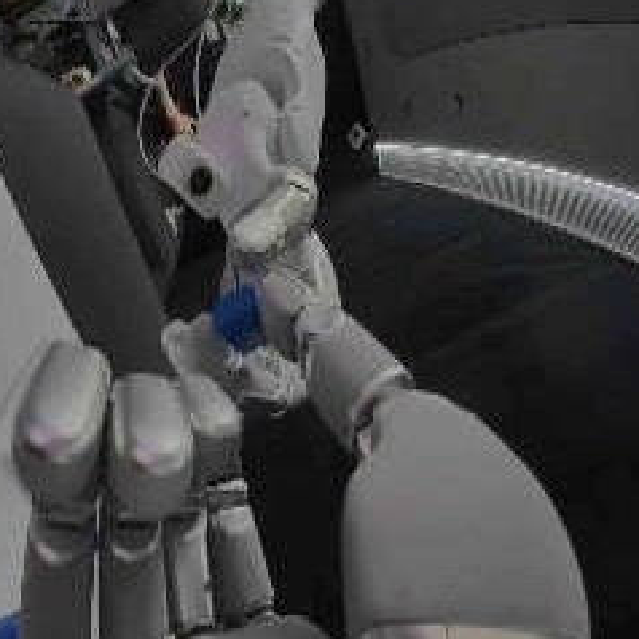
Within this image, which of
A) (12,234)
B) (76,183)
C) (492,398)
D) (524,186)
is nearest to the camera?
(12,234)

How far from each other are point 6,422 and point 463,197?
239.9 centimetres

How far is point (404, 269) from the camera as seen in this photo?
1.827 metres

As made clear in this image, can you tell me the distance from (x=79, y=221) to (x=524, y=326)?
140.1 cm

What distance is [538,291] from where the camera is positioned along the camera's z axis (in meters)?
1.376

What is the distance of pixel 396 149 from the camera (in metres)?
2.680

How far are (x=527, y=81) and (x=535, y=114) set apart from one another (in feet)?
0.399

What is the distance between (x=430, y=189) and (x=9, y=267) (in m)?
2.522

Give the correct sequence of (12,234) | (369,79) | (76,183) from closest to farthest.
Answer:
1. (12,234)
2. (76,183)
3. (369,79)

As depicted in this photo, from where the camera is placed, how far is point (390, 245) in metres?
2.035

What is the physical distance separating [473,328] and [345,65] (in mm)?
2082

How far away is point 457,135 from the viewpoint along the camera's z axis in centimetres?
202.0

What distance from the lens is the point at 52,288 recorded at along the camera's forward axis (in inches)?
10.86

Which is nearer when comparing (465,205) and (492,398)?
(492,398)

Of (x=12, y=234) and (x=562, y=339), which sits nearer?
(x=12, y=234)

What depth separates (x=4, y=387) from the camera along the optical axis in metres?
0.166

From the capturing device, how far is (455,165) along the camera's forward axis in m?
2.144

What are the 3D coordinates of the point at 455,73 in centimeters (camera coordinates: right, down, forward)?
(75.1, -110.1, 181.6)

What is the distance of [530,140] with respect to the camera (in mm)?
1551

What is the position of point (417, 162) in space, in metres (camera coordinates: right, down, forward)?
(0.698, -0.906, 2.501)

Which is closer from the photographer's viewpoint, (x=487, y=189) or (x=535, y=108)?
(x=535, y=108)

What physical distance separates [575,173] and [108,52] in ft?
5.980

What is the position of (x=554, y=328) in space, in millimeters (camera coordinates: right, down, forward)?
(877, -6, 1212)
